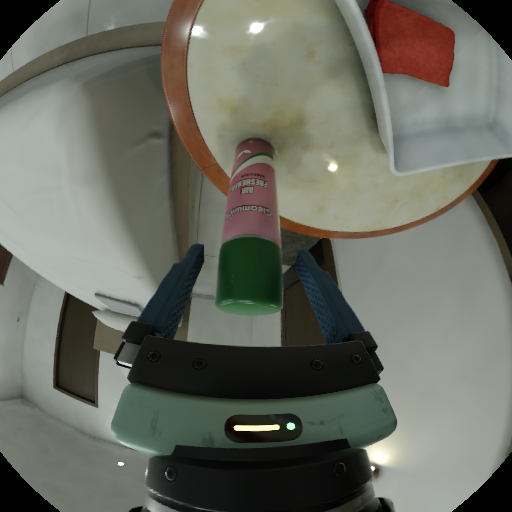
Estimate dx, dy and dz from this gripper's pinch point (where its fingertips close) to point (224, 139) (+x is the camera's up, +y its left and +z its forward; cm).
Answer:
(15.9, 3.8, 6.2)

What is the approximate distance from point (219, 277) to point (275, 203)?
0.295 feet

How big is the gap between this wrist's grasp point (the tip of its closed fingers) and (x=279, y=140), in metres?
0.17

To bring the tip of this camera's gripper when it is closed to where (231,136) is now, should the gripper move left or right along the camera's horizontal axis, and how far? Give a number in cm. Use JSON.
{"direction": "left", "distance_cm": 2.8}

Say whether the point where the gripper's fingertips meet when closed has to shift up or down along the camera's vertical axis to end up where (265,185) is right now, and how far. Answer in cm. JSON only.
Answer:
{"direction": "up", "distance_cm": 6.9}

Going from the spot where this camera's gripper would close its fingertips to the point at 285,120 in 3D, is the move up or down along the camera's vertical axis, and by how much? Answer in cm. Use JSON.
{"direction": "up", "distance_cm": 17.1}

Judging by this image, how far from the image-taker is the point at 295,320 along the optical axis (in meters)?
1.62

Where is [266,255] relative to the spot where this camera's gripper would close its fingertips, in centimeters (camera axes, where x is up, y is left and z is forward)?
(0.0, -1.3, -2.1)

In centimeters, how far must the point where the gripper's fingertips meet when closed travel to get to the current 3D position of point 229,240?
2.4

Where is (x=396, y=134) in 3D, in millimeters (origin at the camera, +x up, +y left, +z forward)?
(170, -197, 184)

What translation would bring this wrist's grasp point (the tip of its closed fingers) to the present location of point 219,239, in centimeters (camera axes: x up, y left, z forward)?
(12.7, 27.8, 131.4)

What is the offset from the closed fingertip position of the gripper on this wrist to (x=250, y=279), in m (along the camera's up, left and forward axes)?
(-0.017, -0.001, -0.034)

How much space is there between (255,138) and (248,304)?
21.1 centimetres

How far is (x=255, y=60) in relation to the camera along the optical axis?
0.434 ft

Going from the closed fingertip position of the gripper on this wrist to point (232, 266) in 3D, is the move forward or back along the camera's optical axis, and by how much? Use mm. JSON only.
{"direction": "back", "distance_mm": 26}

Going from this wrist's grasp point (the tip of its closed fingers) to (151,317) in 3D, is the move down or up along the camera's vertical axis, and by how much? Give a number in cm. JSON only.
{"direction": "down", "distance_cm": 2.9}

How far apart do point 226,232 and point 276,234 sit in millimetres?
43

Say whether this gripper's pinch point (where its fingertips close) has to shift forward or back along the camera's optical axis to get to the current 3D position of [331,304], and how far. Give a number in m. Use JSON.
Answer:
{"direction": "back", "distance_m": 0.068}

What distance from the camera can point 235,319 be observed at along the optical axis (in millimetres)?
2837

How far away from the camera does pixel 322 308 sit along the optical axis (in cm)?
10.4
